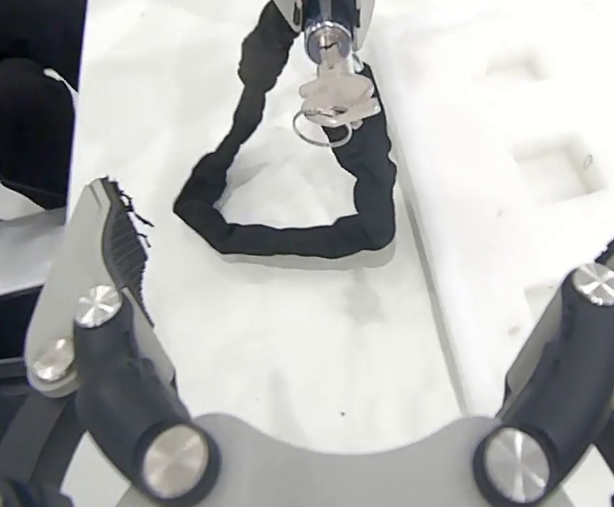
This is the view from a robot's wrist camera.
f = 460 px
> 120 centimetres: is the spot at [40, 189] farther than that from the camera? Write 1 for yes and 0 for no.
0
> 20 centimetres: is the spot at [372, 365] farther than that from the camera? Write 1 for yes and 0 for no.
1
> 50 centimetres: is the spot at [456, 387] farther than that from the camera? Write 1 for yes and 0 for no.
0
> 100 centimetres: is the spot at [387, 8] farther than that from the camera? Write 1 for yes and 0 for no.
0
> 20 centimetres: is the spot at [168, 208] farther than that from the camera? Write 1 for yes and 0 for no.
1
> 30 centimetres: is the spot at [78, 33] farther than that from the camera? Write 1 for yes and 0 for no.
1
